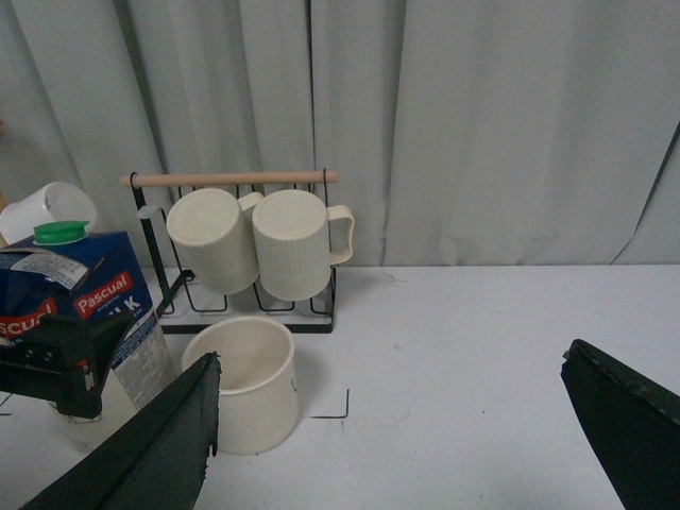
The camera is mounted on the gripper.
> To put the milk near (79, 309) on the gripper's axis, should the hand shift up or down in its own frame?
down
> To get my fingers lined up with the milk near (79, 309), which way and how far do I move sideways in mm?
left by 186
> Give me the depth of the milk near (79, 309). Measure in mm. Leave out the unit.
285
